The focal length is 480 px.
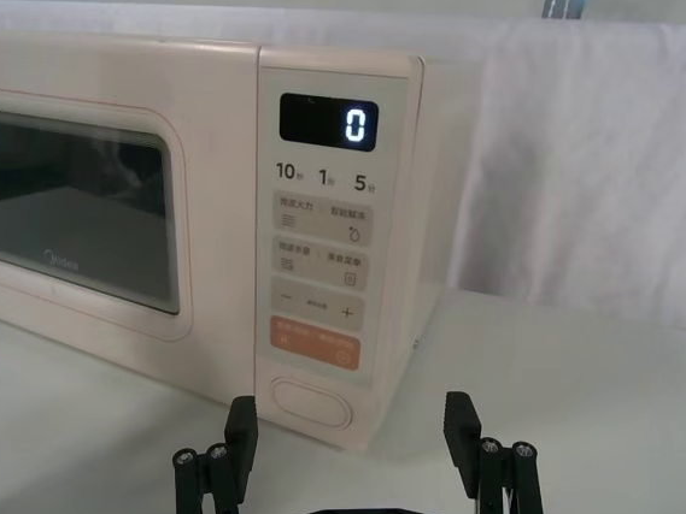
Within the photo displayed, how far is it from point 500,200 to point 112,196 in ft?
1.532

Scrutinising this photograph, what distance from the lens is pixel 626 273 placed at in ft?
1.971

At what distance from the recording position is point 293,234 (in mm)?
271

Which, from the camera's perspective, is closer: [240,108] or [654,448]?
[240,108]

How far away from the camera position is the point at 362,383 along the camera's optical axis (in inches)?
11.84

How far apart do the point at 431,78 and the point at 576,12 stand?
556 mm

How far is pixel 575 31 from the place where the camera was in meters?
0.536

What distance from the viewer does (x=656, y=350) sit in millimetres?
482

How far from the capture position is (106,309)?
0.361 m

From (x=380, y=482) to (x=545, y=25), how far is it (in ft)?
1.697

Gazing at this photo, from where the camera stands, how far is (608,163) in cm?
56.6

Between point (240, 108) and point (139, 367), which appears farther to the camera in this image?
point (139, 367)

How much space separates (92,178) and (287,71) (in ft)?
0.551

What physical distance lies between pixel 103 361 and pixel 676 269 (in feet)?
2.110

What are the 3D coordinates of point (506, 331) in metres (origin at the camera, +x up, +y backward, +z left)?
(-0.077, -0.492, -0.168)

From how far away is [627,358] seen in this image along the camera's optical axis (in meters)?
0.466

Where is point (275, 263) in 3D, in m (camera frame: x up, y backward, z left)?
(-0.004, -0.290, 0.041)

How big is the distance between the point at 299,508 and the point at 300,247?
15.8cm

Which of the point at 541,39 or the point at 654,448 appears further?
the point at 541,39

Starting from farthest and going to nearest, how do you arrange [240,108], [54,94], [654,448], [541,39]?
1. [541,39]
2. [654,448]
3. [54,94]
4. [240,108]

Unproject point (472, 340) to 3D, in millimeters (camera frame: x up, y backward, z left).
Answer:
(-82, -472, -127)

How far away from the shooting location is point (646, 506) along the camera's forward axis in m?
0.310

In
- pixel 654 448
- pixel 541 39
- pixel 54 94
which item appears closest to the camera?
pixel 54 94
